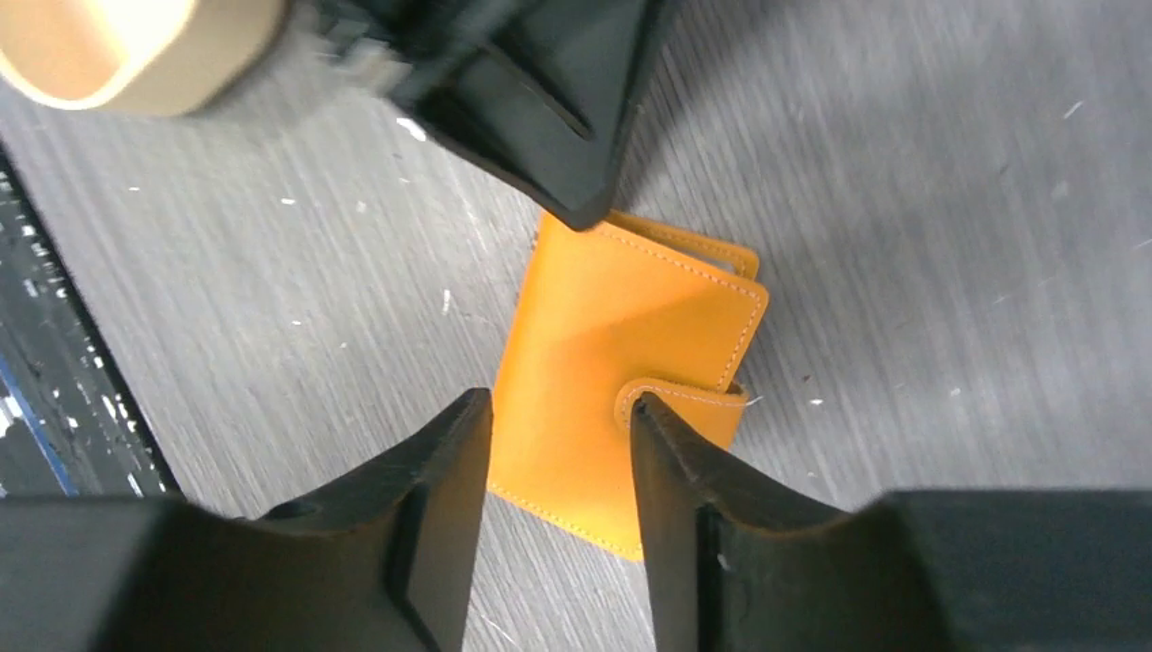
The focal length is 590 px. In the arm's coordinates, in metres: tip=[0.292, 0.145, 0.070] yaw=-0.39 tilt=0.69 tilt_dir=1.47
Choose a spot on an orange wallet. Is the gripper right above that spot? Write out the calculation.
Orange wallet: at (637, 315)
Going straight down, the gripper lands at: (590, 360)
Offset right in the image ≈ 0.015 m
Offset up in the image ≈ 0.015 m
Image right, in the arm's axes = (cos(yaw), sin(yaw)) = (cos(-0.39), sin(-0.39)) = (0.925, -0.380)
Image up, in the arm's axes = (-sin(yaw), cos(yaw)) = (0.380, 0.925)
Move = offset right × image right + offset up × image up = 0.015 × (0.925, -0.380) + 0.015 × (0.380, 0.925) = (0.020, 0.008) m
Target = tip + move = (0.292, 0.145) + (0.020, 0.008) = (0.312, 0.153) m
Distance to move = √(0.020² + 0.008²) = 0.022 m
Lined up (within 0.02 m)? 0.022 ≥ 0.02, so no
